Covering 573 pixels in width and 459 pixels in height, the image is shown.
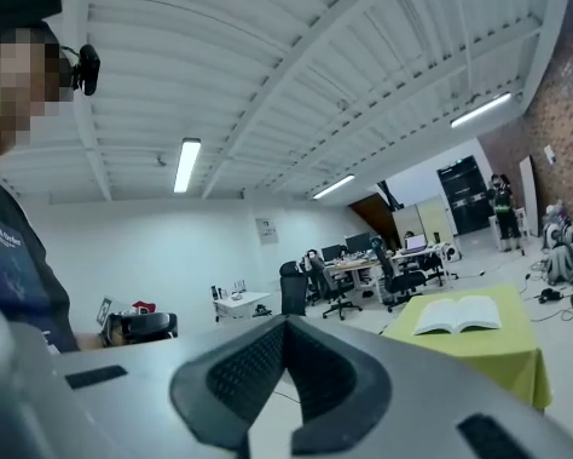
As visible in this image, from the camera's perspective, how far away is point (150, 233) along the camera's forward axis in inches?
110.51

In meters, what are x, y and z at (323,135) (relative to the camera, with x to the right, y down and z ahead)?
(0.607, -1.546, 2.779)

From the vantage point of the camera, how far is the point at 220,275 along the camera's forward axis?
330.1cm

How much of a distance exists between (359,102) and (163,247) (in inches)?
152.45

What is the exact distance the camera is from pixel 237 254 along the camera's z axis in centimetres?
360.1

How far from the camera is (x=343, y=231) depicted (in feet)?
18.393

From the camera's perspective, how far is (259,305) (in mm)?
3218

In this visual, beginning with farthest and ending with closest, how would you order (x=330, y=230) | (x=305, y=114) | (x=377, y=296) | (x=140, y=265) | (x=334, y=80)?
(x=330, y=230), (x=377, y=296), (x=140, y=265), (x=305, y=114), (x=334, y=80)

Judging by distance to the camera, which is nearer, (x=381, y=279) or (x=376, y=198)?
(x=381, y=279)

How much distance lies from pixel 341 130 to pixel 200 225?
3070mm

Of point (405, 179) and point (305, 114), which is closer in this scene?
point (305, 114)

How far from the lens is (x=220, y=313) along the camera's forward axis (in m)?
3.040

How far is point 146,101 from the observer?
4.419 ft

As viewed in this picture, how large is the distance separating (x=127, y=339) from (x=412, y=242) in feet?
11.495

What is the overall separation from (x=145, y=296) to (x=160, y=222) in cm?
132.7

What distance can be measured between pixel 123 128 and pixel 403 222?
7.387 metres

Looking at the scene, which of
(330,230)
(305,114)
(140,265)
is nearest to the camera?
(305,114)

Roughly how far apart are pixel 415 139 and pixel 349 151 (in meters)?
1.452

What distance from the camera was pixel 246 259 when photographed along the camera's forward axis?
144.67 inches

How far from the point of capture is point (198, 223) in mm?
3359

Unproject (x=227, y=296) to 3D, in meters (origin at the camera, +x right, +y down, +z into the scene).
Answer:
(-1.083, 1.233, 3.182)

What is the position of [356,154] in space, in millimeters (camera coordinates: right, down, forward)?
(1522, -1640, 3710)
